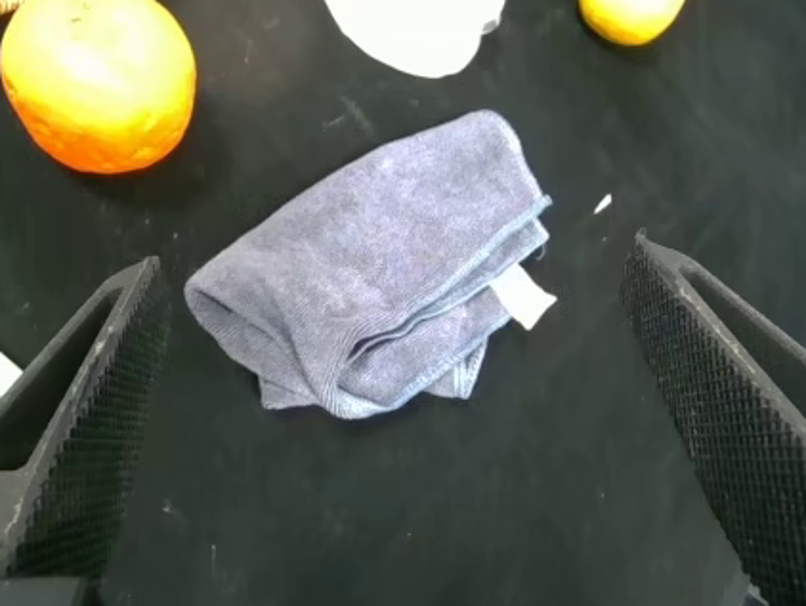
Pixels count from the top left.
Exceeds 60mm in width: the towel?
yes
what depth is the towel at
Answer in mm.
278mm
